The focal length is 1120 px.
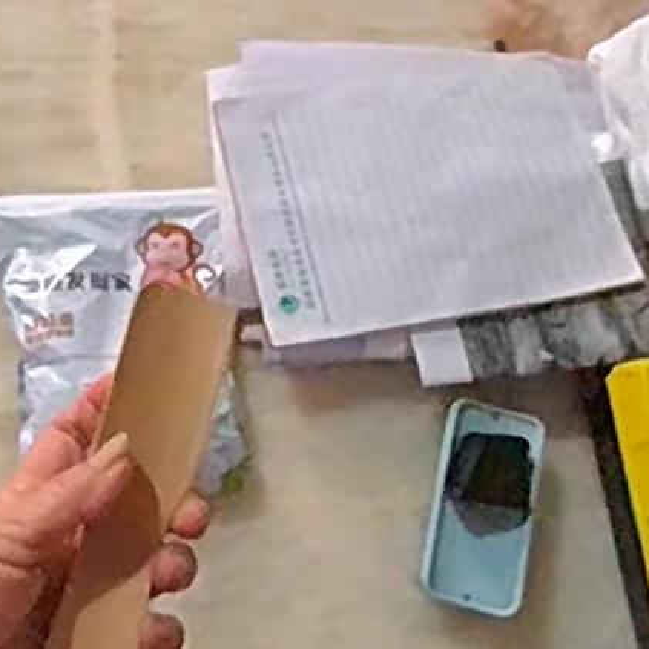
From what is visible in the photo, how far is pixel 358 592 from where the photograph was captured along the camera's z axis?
2.481 ft

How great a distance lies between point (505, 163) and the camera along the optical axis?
805 mm

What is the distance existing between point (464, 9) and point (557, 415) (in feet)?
1.08

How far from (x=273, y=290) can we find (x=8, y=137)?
0.23 metres

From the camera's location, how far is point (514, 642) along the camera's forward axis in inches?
29.71

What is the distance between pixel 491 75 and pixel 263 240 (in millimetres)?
213

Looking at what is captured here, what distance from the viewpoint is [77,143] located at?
801mm

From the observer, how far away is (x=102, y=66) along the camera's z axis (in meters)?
0.82

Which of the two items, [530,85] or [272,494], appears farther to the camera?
[530,85]

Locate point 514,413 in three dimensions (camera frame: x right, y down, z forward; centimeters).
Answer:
(12.3, 5.6, 77.6)

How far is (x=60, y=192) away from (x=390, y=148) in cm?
23.6

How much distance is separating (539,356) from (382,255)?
0.402 feet

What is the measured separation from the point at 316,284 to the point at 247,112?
0.14m

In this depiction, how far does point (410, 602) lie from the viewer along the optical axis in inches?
29.78

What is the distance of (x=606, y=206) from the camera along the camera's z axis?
815mm

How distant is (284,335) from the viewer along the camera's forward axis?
75.7cm

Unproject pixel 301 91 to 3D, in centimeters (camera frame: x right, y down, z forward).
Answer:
(-1.7, -17.0, 80.8)

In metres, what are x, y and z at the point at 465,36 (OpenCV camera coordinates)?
(0.109, -0.226, 0.881)

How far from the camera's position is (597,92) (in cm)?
86.0
